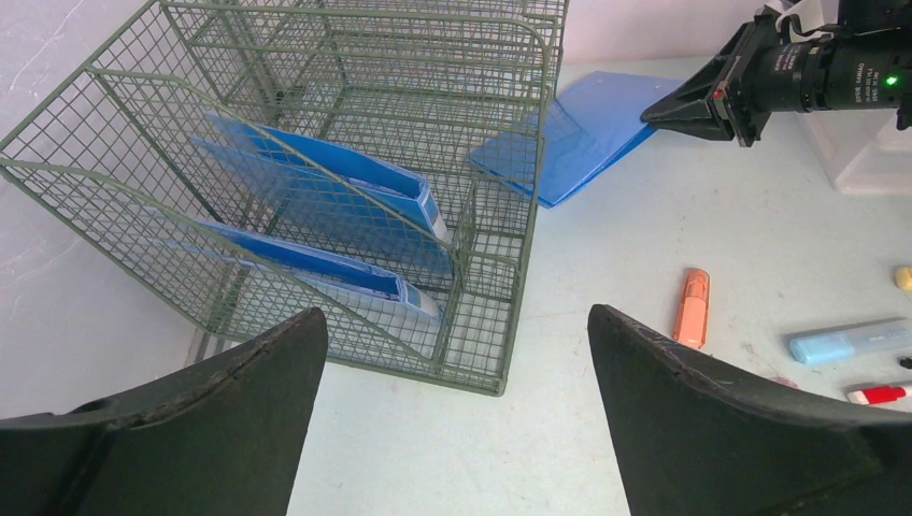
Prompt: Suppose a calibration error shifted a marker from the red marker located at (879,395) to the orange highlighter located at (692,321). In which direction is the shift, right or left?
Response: left

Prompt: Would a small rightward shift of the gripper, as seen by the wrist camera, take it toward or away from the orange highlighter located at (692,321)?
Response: toward

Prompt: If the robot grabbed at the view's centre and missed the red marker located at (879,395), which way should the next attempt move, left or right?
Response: right

